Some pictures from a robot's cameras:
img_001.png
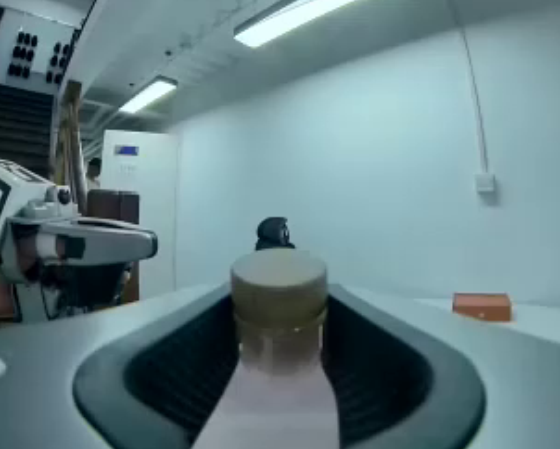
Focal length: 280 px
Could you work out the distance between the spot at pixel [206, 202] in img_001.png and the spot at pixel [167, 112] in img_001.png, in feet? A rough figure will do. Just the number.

5

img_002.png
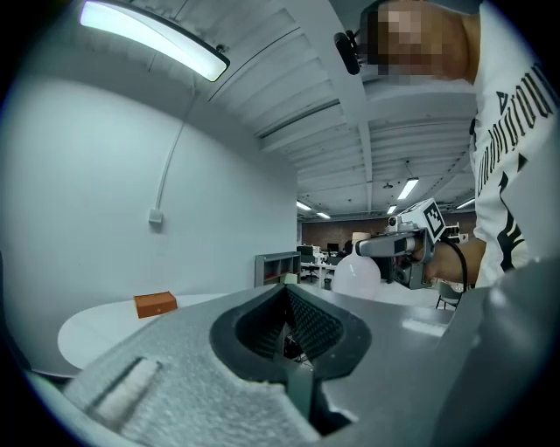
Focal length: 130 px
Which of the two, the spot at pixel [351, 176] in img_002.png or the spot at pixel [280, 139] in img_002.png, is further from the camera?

spot at pixel [351, 176] in img_002.png

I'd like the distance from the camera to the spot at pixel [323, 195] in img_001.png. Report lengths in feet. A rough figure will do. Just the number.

6

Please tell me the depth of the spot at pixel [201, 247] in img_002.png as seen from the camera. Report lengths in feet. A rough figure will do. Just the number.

3

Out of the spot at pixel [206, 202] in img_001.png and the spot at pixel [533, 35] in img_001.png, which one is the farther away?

spot at pixel [206, 202] in img_001.png

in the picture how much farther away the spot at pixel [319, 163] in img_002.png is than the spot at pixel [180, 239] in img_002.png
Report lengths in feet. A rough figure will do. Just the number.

5

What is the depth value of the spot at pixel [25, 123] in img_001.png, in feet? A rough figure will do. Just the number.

10

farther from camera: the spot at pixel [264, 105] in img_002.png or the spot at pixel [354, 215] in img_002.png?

spot at pixel [354, 215] in img_002.png

